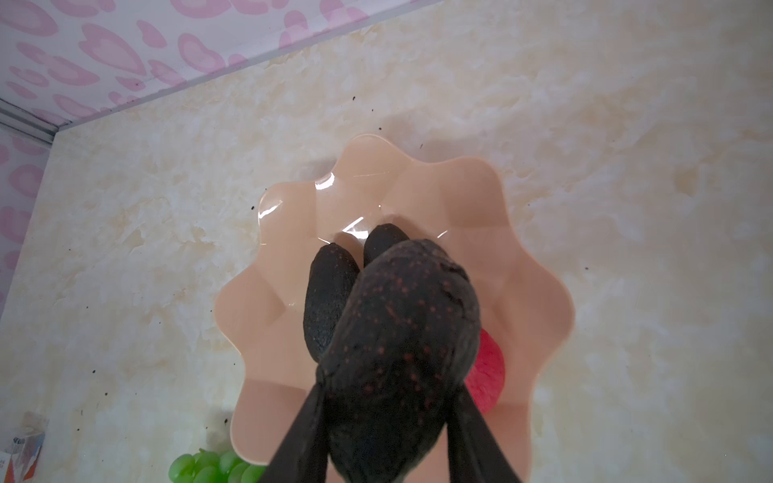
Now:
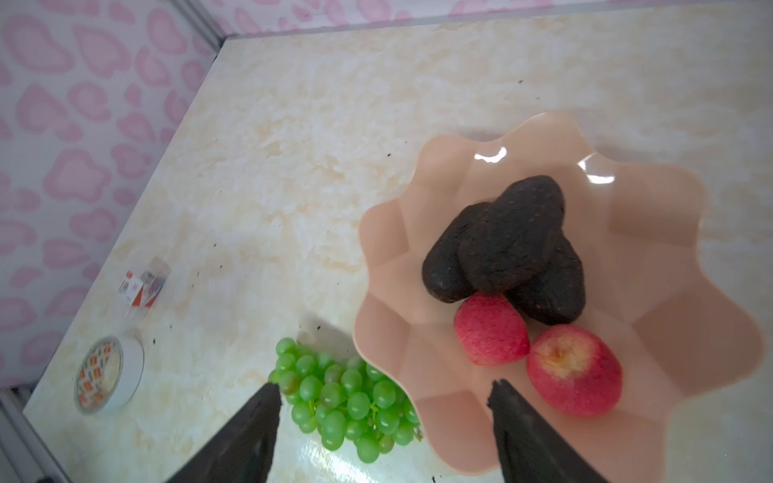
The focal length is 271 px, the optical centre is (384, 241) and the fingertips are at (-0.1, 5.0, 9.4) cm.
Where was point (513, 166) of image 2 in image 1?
[355, 189]
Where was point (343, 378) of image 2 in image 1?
[243, 477]
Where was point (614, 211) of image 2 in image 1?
[447, 205]
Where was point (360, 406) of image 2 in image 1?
out of view
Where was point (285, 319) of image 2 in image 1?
[189, 426]
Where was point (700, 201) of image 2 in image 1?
[499, 183]
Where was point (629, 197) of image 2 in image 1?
[453, 191]
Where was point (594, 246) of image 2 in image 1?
[447, 243]
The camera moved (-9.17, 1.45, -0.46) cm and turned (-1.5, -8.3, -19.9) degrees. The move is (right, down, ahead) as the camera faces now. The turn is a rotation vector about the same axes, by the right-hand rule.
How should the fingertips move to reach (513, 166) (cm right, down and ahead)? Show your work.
Match in image 1: (355, 189)
Lens distortion: small
With the camera's turn undone = (355, 189) rotated by (1.5, 8.3, 19.9) degrees = (414, 182)
Shift in x = 414 - 513 = -99 px
Pixels from centre = 414 - 384 = 30 px
Depth = (focal length * move right - pixels from centre * move ahead) / shift = (271 * (-9.17) - 30 * (-0.46)) / (-99) = (-2485.07 - (-13.8)) / (-99) = -2471.27 / (-99) = 25.0 cm
Right of the camera ≈ 12.0 cm
Down from the camera ≈ -6.5 cm
From the fingertips = (right, down, depth) - fingertips = (12.0, -6.5, 25.0) - (-0.1, 5.0, 9.4) = (12.1, -11.5, 15.6) cm
Would closing now pinch that exact spot? no
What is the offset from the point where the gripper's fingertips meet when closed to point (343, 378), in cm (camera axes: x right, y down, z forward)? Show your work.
Match in image 1: (243, 477)
Lens distortion: small
With the camera's turn undone = (243, 477) rotated by (1.5, 8.3, 19.9) degrees = (229, 398)
Shift in x = 229 - 343 = -114 px
Pixels from centre = 229 - 384 = -155 px
Depth = (focal length * move right - pixels from centre * move ahead) / shift = (271 * (-9.17) - (-155) * (-0.46)) / (-114) = (-2485.07 - 71.3) / (-114) = -2556.37 / (-114) = 22.4 cm
Right of the camera ≈ -3.4 cm
Down from the camera ≈ 10.6 cm
From the fingertips = (right, down, depth) - fingertips = (-3.4, 10.6, 22.4) - (-0.1, 5.0, 9.4) = (-3.3, 5.6, 13.0) cm
Would closing now pinch that exact spot? no
